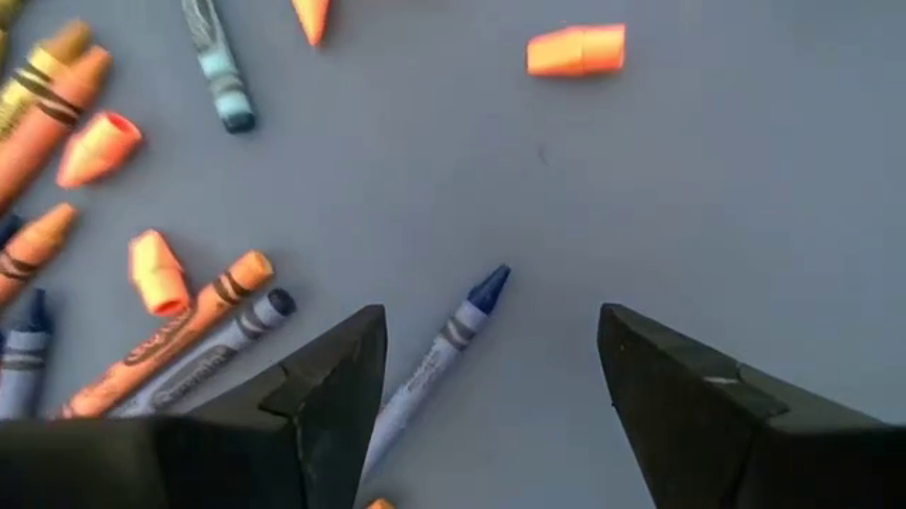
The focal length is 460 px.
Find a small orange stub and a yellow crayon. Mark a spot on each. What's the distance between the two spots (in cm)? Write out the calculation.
Small orange stub: at (576, 51), depth ≈ 11.6 cm
Yellow crayon: at (58, 50), depth ≈ 12.8 cm
Difference across the image ≈ 14.1 cm
Depth difference = 12.8 − 11.6 = 1.2 cm
Distance = √(difference across the image² + depth difference²) = √(14.1² + 1.2²) = 14.2 cm
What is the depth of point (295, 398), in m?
0.064
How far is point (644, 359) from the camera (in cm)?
8.6
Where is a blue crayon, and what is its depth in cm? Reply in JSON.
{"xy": [463, 325], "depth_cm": 12.6}
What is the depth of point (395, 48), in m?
0.126
